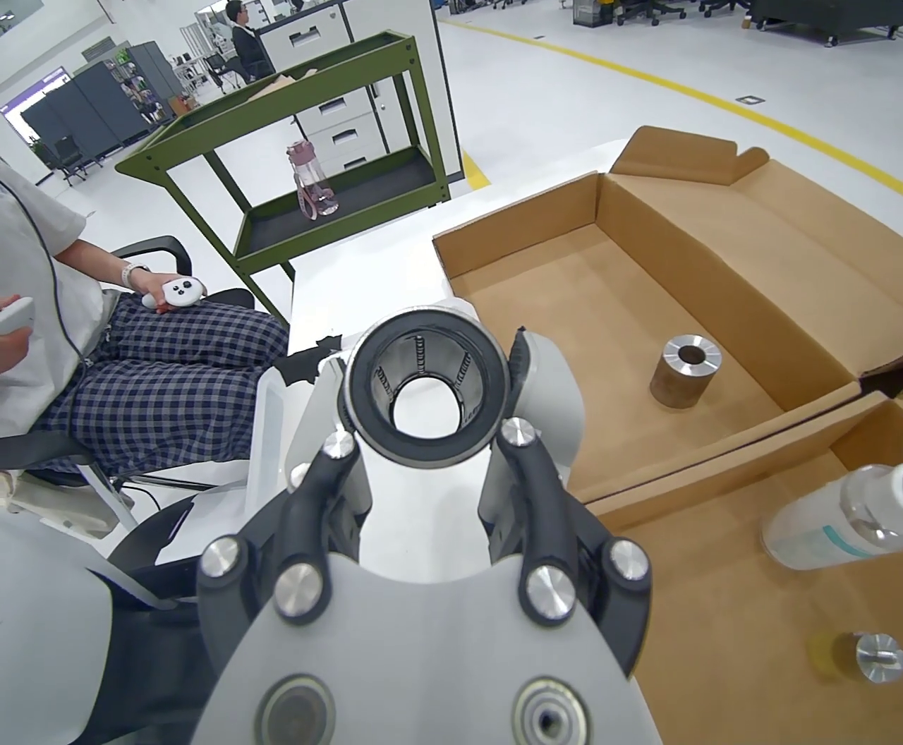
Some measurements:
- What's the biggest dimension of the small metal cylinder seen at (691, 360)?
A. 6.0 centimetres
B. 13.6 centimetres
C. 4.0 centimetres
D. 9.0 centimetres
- A. 6.0 centimetres
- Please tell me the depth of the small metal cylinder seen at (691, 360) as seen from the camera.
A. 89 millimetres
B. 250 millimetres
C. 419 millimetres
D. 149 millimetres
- B. 250 millimetres
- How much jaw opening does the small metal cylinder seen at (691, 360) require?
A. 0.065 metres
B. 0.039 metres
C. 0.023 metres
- B. 0.039 metres
